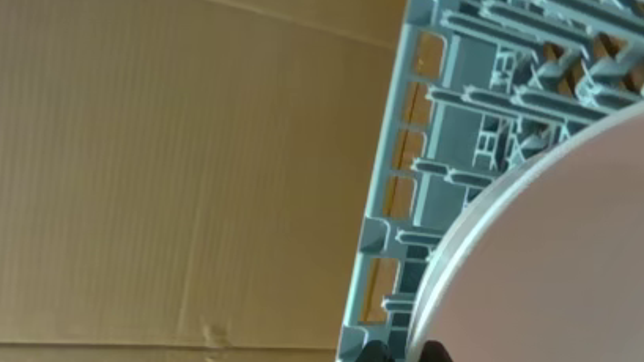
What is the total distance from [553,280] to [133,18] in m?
0.51

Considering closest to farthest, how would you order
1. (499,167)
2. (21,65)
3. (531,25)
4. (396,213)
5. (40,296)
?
(531,25)
(499,167)
(396,213)
(21,65)
(40,296)

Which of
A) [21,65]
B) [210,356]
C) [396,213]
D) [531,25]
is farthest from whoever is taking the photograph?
[210,356]

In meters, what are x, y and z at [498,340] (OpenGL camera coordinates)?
(0.040, -0.036, -0.111)

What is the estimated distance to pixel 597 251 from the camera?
0.11 metres

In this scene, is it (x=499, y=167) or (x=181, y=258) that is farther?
(x=181, y=258)

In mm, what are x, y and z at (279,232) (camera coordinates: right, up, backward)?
(-47, -60, -609)

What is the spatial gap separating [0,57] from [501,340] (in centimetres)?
53.9

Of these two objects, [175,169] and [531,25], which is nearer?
[531,25]

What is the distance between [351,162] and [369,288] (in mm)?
213

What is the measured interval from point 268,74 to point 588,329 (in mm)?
496

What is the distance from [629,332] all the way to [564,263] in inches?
1.10

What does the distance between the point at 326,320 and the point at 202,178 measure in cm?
23.3

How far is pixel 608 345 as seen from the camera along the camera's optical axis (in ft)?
0.38

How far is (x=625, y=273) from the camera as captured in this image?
0.11m

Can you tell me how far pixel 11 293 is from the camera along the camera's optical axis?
0.55m

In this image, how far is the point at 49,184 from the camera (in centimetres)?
54.2

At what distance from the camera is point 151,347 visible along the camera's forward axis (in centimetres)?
60.0

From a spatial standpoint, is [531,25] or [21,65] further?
[21,65]

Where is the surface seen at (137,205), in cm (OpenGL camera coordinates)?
(-18.9, -2.6, -56.5)

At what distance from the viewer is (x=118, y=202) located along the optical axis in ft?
1.84

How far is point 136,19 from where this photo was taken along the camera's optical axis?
1.741ft

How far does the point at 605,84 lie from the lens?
0.966 ft
